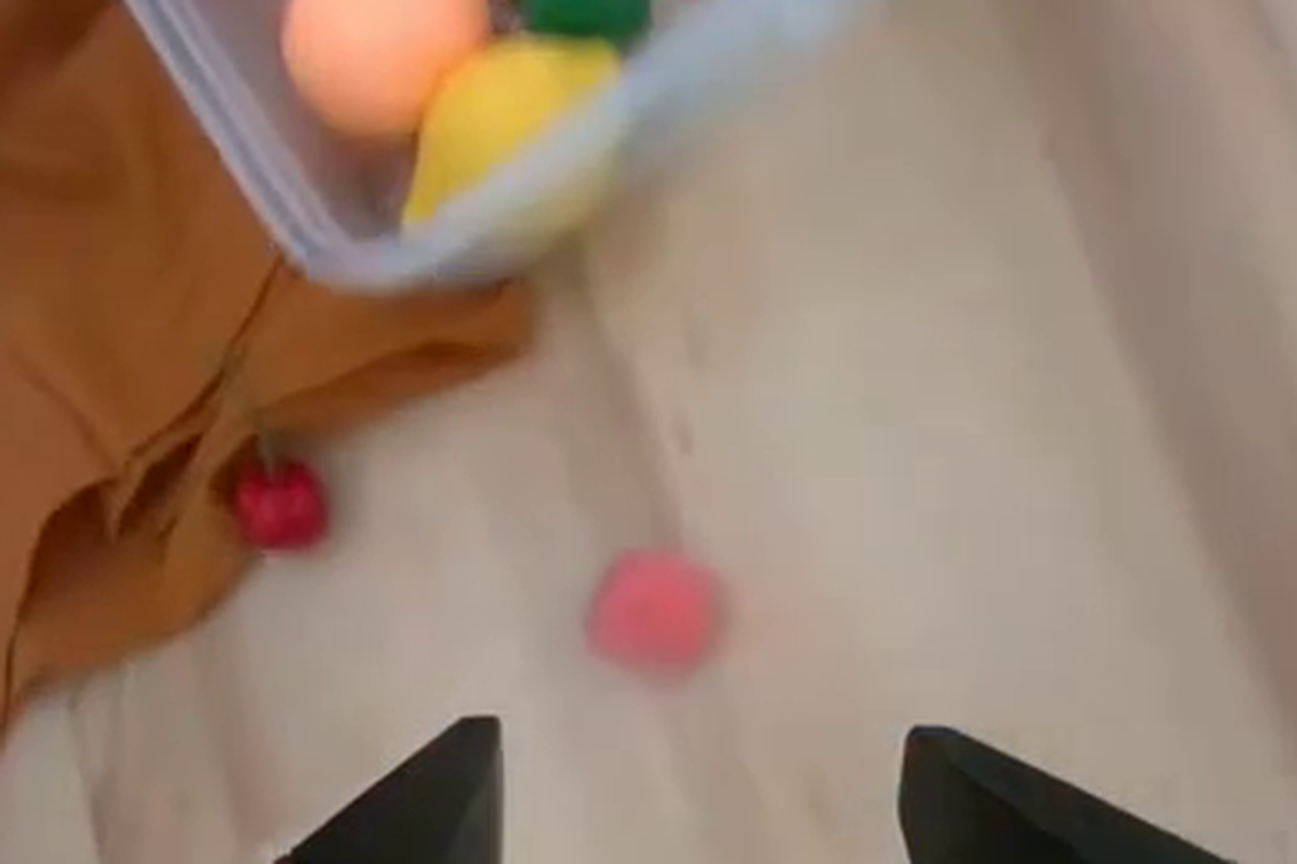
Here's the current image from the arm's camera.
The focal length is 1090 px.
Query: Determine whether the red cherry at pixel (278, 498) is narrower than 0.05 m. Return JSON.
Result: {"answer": true}
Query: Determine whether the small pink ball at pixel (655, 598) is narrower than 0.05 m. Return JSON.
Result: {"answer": true}
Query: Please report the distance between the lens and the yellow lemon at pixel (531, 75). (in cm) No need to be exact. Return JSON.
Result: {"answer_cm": 25}
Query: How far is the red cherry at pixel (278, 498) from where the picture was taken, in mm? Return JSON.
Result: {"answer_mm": 277}
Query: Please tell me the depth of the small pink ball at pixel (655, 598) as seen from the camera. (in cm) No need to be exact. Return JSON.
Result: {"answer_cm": 24}
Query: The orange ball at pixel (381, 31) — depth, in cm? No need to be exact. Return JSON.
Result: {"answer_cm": 25}
